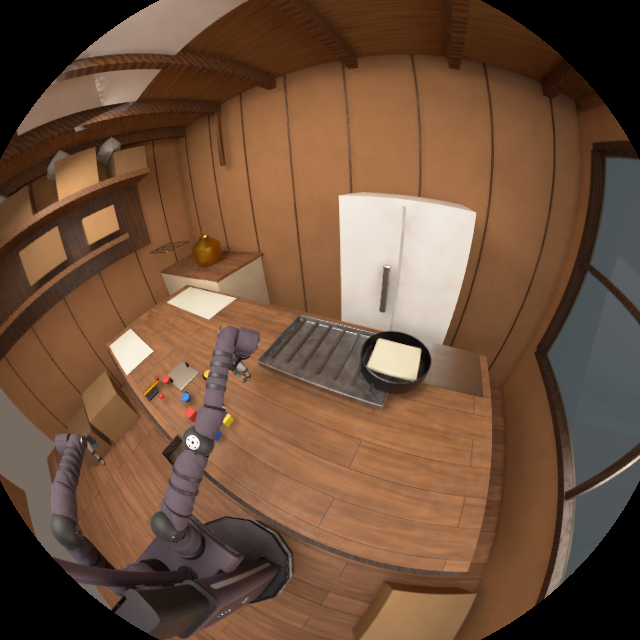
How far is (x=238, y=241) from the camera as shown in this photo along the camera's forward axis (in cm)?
217.0

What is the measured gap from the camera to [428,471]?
556mm

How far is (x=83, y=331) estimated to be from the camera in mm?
1324

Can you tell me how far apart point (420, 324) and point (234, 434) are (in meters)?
1.15

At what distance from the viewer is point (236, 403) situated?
0.85 m

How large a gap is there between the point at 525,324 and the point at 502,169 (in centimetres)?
123.3

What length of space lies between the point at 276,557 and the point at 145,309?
2810 millimetres

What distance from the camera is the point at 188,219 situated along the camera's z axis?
7.621 ft

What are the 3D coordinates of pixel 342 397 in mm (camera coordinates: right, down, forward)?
(93, 319, 847)

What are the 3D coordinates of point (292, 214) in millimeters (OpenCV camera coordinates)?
(-239, -918, 1715)

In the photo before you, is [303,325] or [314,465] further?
[303,325]

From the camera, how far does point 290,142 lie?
4.303 ft

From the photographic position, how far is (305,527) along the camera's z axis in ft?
1.47

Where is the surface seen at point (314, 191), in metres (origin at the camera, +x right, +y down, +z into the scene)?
(-0.044, -1.023, 1.509)

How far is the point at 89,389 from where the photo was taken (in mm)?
1273

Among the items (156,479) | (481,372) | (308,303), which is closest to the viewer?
(481,372)

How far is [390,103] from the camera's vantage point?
0.86 meters

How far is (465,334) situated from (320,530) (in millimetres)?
1790

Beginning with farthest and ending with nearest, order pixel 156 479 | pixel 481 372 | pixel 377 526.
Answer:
pixel 156 479
pixel 481 372
pixel 377 526

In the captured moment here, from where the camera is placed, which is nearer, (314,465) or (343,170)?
(314,465)

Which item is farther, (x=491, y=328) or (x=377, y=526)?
(x=491, y=328)

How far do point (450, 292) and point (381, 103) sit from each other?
1345 millimetres

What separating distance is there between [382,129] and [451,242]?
37.09 inches
